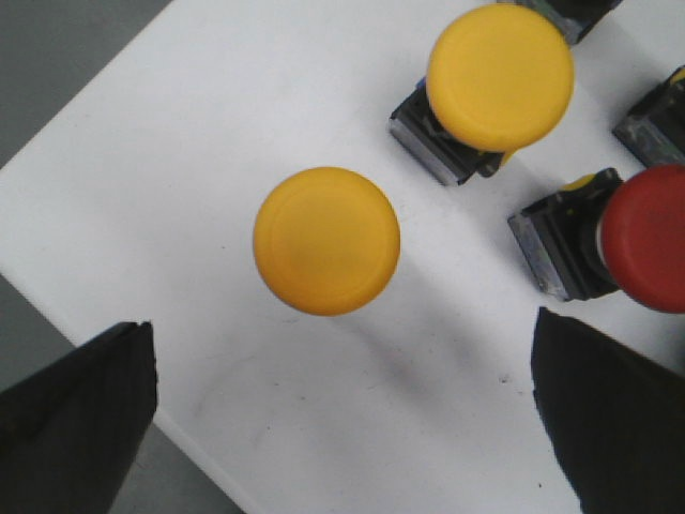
[request] Does a 27 mm opening suffice to grasp the yellow push button at 325,239 across its width? Return JSON.
[reply] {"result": false}
[request] For the white table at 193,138 and the yellow push button at 325,239, whose distance to the camera is larger? Return JSON.
[reply] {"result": "white table"}
[request] In this picture, how far from the camera is the red button at 642,237? Measure in mm. Return JSON.
[reply] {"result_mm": 135}
[request] distance between the white table and the red button at 642,237? Measure in mm. Return JSON.
[reply] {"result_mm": 158}
